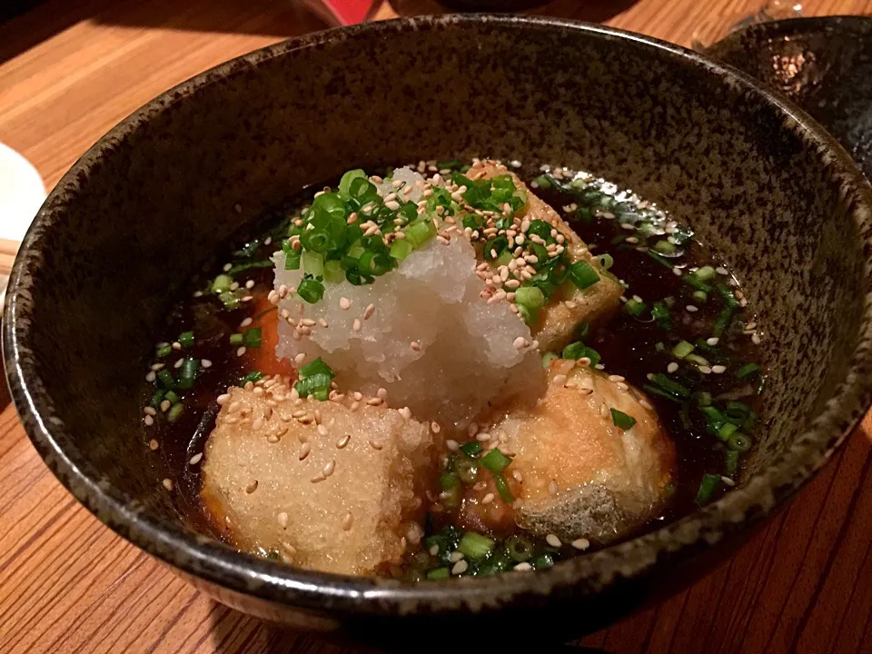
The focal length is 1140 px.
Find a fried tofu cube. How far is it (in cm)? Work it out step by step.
Location: (317, 478)
Edge pixels: (204, 456), (421, 501)
Apparent size = sqrt((421 - 204)^2 + (501 - 456)^2) = 222 px
Actual size: about 4.2 cm
Depth = focal length * actual size / apparent size = 1140 * 4.2 / 222 = 21.6 cm
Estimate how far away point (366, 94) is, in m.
0.295
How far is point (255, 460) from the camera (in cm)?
22.0
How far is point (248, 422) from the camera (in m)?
0.228
